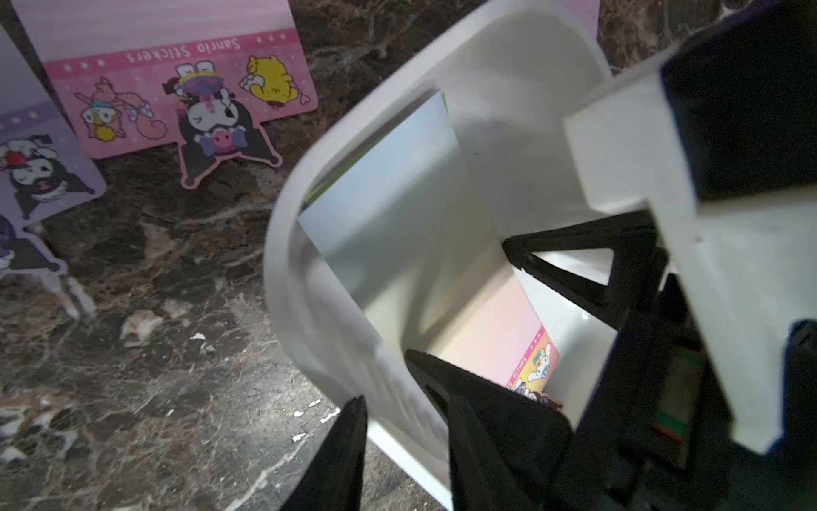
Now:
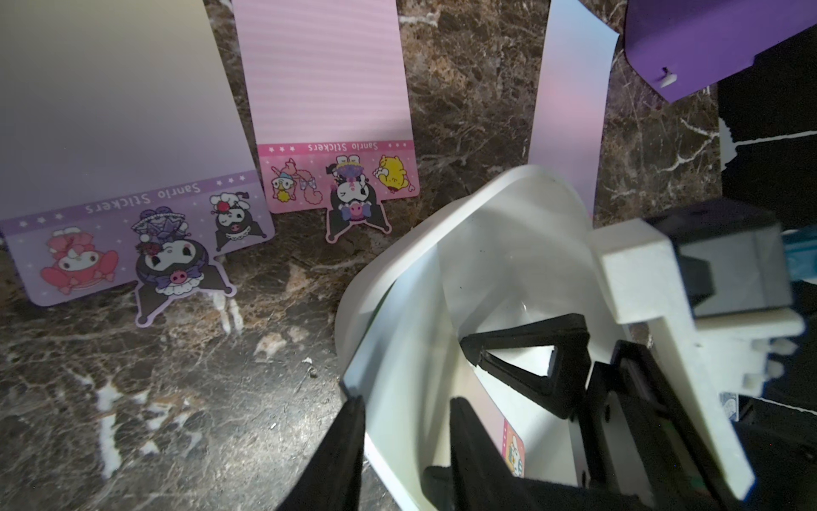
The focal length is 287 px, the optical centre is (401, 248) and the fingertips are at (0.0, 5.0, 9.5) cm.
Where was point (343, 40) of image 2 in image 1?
out of view
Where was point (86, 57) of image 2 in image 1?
out of view
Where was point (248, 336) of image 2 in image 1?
[107, 318]
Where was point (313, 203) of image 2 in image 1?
[154, 138]
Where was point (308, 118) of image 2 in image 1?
[115, 13]
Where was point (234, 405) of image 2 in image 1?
[111, 397]
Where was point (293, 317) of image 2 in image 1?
[165, 288]
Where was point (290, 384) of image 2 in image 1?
[180, 365]
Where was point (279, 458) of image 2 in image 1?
[187, 444]
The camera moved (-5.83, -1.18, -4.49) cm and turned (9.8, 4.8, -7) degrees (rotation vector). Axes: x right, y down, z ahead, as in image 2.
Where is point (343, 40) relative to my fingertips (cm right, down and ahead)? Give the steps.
Same point in image 1: out of view, so can't triangulate
Estimated depth ≈ 16.8 cm
Right of the camera ≈ -3.4 cm
Down from the camera ≈ -11.4 cm
Offset = (right, down, depth) - fingertips = (-3.4, -11.4, 16.8) - (0.0, 5.0, 9.5) = (-3.4, -16.4, 7.3) cm
Is that point where the fingertips would close? no
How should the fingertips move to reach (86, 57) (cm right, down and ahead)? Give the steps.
Same point in image 1: out of view, so can't triangulate
Estimated depth ≈ 12.1 cm
Right of the camera ≈ -13.4 cm
Down from the camera ≈ -7.6 cm
Offset = (right, down, depth) - fingertips = (-13.4, -7.6, 12.1) - (0.0, 5.0, 9.5) = (-13.4, -12.6, 2.6) cm
Is that point where the fingertips would close? no
